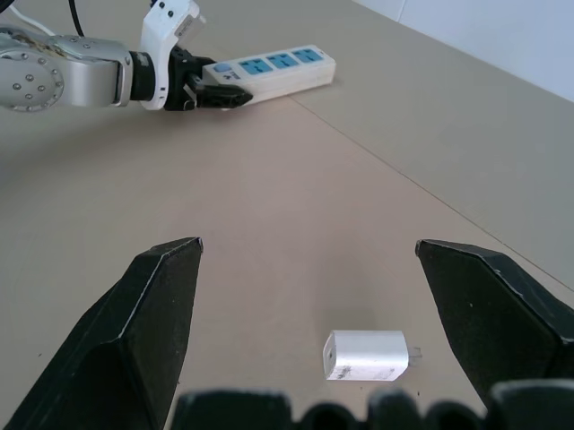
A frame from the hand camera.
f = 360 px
In the real scene, the spot at (440, 260) and the charger @ (366, 355) are separated by one hundred forty-seven millimetres, point to point.
For the spot at (409, 35) versus the spot at (256, 261), closer to the camera is the spot at (256, 261).
The additional distance from the camera to the spot at (169, 83), beyond the charger @ (366, 355), is one hundred thirty-nine millimetres.
Looking through the camera, the spot at (311, 111) is about four hundred forty-six millimetres away.
